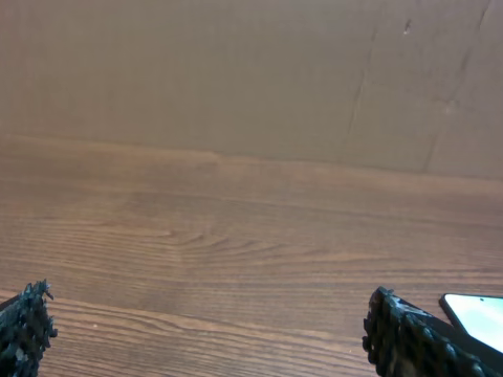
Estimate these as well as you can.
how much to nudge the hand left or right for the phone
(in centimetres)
25.5 cm to the right
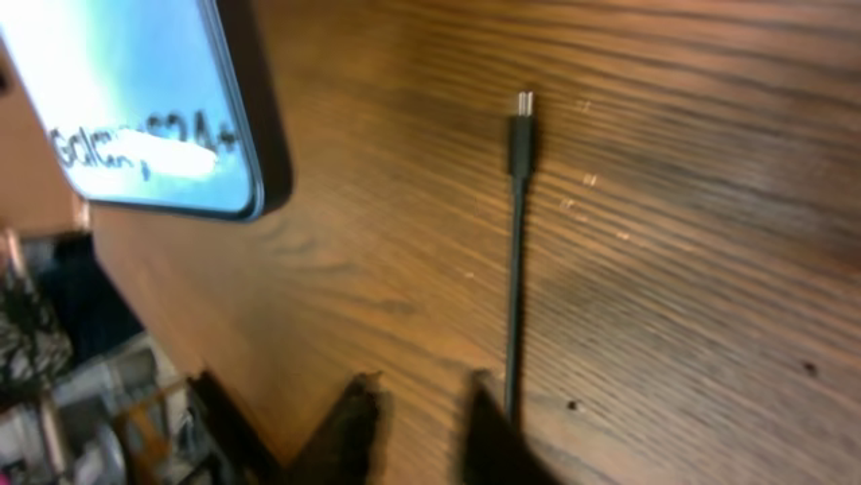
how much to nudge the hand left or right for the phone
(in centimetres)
4.4 cm to the left
